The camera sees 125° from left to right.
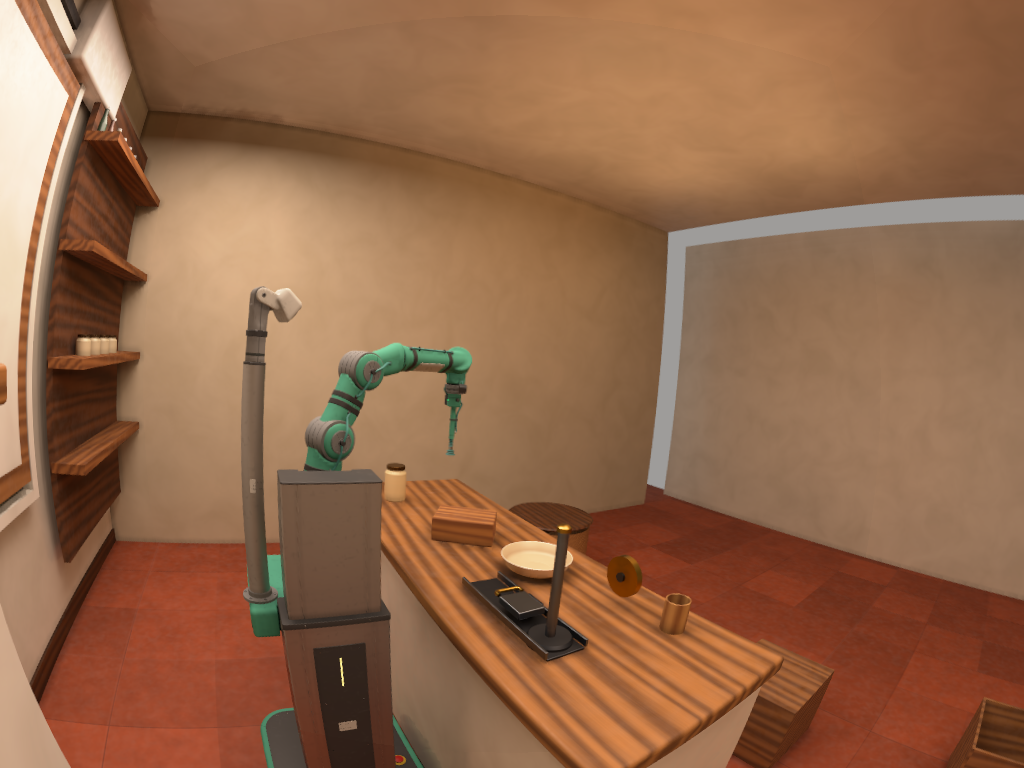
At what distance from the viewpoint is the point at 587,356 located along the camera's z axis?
4659mm

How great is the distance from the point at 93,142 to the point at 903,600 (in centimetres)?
597.1

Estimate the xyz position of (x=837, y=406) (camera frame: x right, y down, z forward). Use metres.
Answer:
(3.245, 0.224, 3.900)

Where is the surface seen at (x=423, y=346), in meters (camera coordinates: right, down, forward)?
(-0.718, -0.304, 3.753)

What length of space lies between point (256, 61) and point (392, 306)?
2.108 metres

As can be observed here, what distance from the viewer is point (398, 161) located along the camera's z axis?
136.50 inches

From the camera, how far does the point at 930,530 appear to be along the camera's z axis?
9.545 feet

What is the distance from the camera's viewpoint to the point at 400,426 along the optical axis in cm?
370.9

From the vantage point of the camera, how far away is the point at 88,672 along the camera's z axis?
48.57 inches

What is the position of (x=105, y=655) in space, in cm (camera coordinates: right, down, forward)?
(-198.7, 132.7, 139.8)

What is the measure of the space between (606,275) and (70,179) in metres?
4.572

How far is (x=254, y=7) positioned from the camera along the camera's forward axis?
156.1 cm

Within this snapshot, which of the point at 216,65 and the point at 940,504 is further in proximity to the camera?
the point at 940,504

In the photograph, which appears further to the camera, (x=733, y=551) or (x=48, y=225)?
(x=733, y=551)

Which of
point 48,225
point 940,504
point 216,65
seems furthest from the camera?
point 940,504

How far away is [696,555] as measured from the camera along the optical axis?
12.300 ft

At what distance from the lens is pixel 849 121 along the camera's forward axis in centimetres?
204.9

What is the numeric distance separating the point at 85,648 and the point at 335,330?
275.0cm

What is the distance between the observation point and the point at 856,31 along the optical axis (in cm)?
130.4

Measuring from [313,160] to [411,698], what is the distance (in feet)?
11.549

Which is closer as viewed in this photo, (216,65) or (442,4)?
(442,4)

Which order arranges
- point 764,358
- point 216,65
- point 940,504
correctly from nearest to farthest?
point 216,65 < point 940,504 < point 764,358

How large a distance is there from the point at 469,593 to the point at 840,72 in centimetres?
291.7
